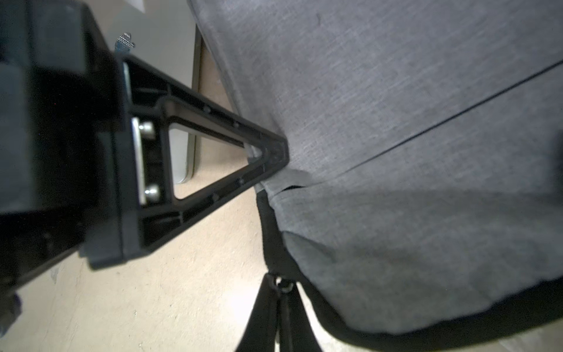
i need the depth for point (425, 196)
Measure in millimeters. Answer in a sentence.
Along the camera's viewing axis, point (425, 196) is 95 millimeters out.
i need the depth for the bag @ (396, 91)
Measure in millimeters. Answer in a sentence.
Along the camera's viewing axis, the bag @ (396, 91) is 99 millimeters out.
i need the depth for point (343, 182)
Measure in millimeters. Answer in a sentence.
Along the camera's viewing axis, point (343, 182) is 108 millimeters out.
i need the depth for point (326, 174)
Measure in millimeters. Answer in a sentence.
Along the camera's viewing axis, point (326, 174) is 111 millimeters out.
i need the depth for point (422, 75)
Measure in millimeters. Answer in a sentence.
Along the camera's viewing axis, point (422, 75) is 97 millimeters out.
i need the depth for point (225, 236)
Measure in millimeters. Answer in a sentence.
Along the camera's viewing axis, point (225, 236) is 169 millimeters out.
